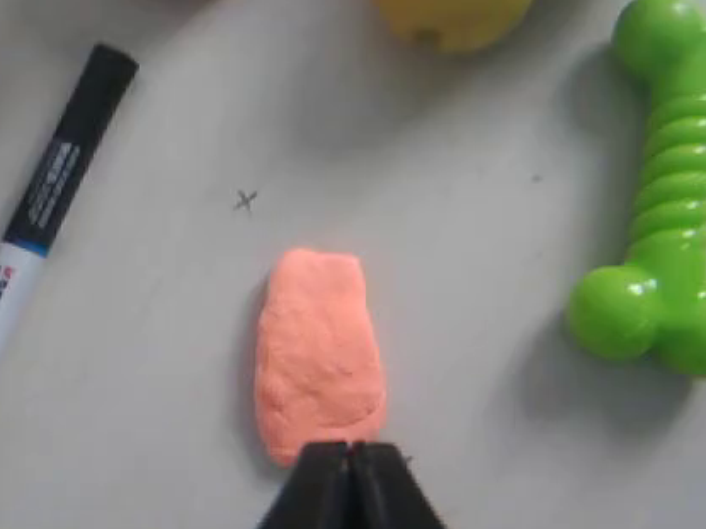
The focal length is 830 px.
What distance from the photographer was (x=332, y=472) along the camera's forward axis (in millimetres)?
103

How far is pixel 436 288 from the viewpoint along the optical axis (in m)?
0.293

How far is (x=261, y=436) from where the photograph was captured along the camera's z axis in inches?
10.89

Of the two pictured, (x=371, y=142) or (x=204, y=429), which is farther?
(x=371, y=142)

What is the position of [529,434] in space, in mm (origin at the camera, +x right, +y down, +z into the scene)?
(60, 58, 286)

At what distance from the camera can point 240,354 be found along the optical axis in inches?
11.13

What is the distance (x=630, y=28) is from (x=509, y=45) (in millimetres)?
42

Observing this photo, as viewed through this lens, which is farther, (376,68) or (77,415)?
(376,68)

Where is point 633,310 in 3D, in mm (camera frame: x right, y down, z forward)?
(89, 15, 267)

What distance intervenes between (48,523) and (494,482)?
14.6 centimetres

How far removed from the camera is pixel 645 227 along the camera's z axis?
0.286m

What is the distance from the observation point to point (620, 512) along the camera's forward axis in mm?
283

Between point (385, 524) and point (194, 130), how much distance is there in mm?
228

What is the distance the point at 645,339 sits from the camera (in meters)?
0.268

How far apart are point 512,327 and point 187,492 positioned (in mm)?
123

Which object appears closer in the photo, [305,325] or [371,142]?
[305,325]

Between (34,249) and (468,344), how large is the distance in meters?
0.148

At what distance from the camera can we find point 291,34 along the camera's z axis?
0.308m

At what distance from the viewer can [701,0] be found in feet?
1.064

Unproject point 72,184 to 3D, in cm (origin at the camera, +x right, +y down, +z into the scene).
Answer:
(-9.3, -2.7, 27.9)

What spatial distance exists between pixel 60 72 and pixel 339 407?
0.153 meters
